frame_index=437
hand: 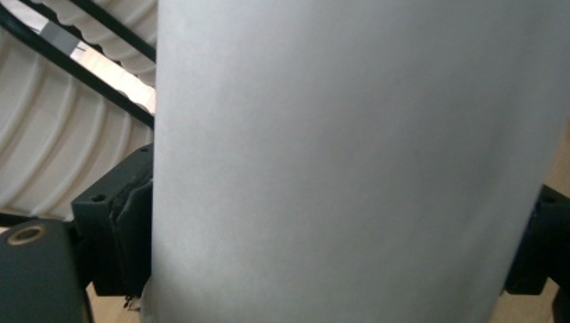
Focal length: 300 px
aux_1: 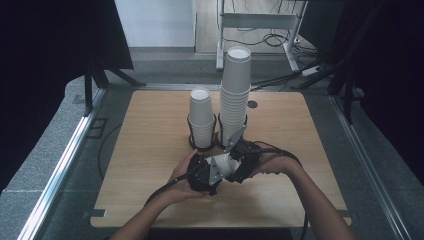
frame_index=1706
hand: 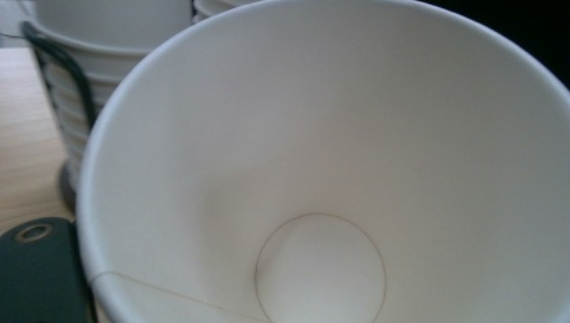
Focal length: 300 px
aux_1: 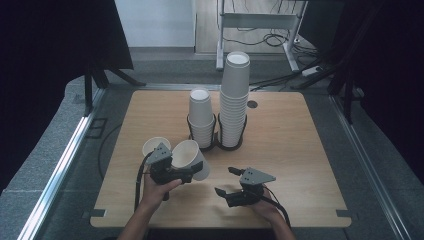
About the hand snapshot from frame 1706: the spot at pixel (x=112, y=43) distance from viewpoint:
16 centimeters.
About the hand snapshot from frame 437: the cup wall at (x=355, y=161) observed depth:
4 centimeters.
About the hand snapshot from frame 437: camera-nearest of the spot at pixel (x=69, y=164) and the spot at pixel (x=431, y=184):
The spot at pixel (x=431, y=184).
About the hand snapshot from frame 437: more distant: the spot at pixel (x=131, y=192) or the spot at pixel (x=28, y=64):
The spot at pixel (x=28, y=64).
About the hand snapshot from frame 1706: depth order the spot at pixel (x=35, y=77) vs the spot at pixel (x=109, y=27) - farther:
The spot at pixel (x=35, y=77).
